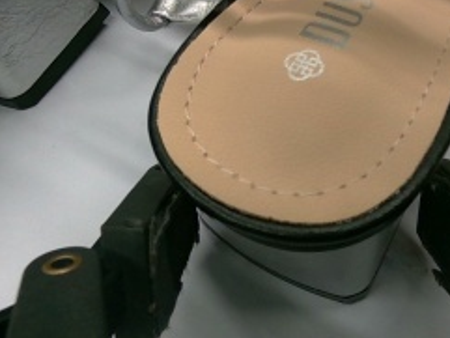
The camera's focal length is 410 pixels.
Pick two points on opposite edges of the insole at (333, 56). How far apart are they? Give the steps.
True size ≈ 5.0 cm
Edges: (220, 14), (449, 101)
Apparent size = √((449 − 220)² + (101 − 14)²) = 245 px
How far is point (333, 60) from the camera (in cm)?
7.7
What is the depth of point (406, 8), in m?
0.088
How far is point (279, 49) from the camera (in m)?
0.080
